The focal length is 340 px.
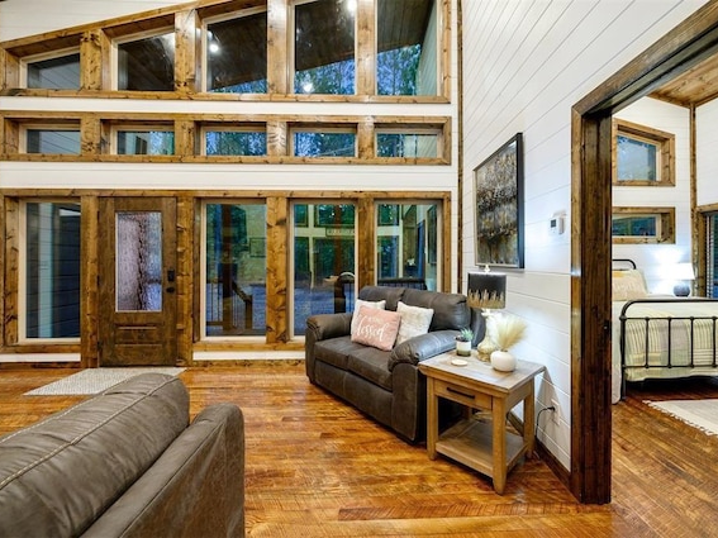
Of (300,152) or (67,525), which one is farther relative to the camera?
(300,152)

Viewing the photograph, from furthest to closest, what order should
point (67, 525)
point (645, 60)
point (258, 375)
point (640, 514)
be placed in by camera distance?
point (258, 375) → point (640, 514) → point (645, 60) → point (67, 525)

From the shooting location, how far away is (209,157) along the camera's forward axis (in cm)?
428

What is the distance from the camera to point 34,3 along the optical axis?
438 centimetres

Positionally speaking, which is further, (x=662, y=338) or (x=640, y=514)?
(x=662, y=338)

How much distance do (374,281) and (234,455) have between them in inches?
127

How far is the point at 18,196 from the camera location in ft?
14.3

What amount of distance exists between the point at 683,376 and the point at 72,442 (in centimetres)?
437

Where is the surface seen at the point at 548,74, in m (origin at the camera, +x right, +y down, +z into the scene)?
(1.22, -1.25, 2.13)

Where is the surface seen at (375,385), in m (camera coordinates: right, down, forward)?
(0.14, 0.93, 2.74)

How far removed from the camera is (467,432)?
7.77ft

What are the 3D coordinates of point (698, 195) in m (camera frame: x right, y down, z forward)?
(5.14, -1.11, 4.92)

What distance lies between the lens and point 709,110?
15.8ft

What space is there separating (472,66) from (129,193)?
14.0 ft

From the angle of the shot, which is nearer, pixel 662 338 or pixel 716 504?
pixel 716 504

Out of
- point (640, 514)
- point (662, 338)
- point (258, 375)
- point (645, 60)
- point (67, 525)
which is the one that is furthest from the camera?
point (258, 375)

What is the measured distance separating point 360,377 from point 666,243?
5280 millimetres

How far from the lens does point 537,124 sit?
7.54 feet

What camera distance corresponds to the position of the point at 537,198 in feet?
7.60

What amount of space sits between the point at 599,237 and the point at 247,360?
12.8 feet

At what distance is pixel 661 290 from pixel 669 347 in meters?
2.49

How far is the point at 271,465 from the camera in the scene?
89.0 inches

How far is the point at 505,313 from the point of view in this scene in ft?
9.41
